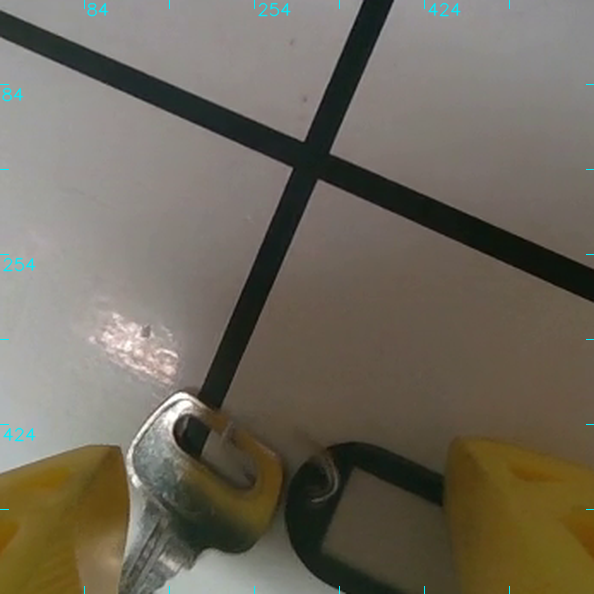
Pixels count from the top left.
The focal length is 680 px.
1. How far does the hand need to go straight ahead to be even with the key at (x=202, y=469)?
1 centimetre
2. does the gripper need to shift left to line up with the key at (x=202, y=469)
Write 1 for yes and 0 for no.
1
